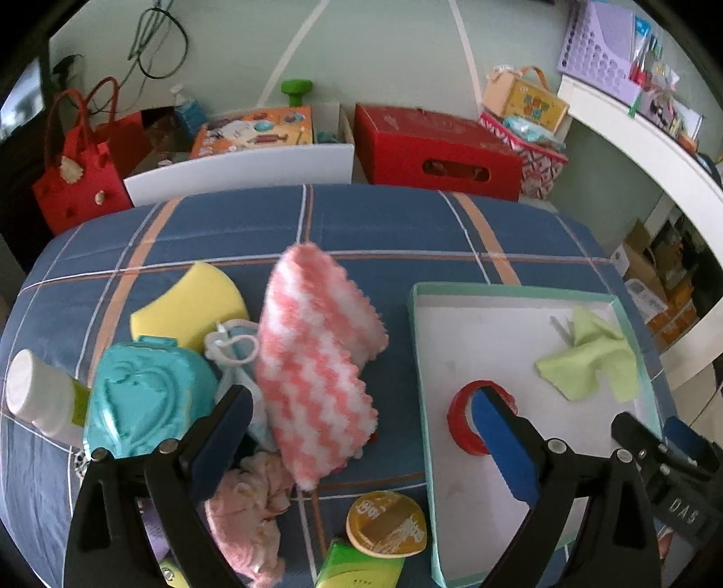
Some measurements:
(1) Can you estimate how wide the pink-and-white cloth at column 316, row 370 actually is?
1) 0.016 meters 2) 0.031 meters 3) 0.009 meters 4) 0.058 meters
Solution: 4)
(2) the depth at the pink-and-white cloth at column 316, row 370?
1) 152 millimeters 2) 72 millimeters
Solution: 1)
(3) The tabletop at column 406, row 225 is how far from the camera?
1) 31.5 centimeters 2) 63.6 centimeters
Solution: 1)
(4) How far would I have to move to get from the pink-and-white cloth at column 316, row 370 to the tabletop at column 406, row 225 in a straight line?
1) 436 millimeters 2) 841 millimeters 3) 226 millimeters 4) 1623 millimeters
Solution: 3)
